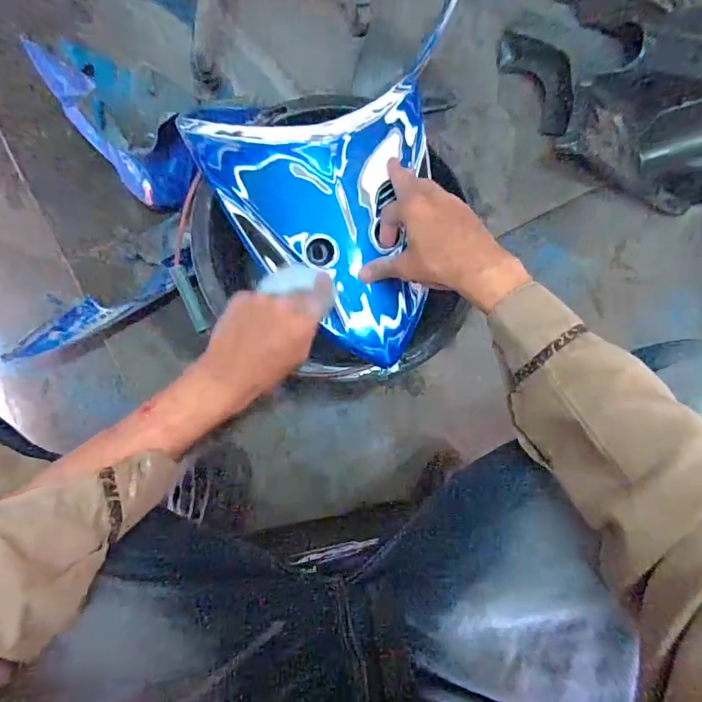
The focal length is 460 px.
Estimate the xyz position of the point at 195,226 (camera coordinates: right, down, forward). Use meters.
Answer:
(-0.168, -0.135, 0.503)

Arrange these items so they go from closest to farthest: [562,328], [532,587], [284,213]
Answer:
[562,328], [532,587], [284,213]

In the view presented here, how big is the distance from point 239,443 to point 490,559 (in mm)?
436

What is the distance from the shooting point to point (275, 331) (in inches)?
15.24

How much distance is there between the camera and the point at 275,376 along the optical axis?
1.344 ft

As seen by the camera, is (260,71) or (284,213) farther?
(260,71)

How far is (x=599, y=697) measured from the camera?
13.61 inches

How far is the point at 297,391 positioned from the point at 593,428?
1.661ft

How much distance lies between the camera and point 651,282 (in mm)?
846

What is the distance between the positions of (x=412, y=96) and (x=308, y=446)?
0.524 m

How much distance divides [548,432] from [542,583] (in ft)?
0.421

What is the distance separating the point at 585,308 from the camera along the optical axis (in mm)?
824

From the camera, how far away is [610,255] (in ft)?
2.641

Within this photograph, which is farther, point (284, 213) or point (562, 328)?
point (284, 213)

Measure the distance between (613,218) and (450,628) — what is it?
759 mm

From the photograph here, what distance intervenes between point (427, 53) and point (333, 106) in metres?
0.254

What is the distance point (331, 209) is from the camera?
1.544ft

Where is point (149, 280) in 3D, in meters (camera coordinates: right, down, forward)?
(-0.315, -0.110, 0.730)

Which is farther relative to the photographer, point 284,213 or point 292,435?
point 292,435

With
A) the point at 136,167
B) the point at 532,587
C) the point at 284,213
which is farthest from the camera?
the point at 136,167

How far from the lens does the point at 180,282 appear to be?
0.495 m

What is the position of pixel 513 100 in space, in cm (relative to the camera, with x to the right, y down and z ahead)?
(29.0, -44.6, 80.8)

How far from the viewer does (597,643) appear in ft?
1.171
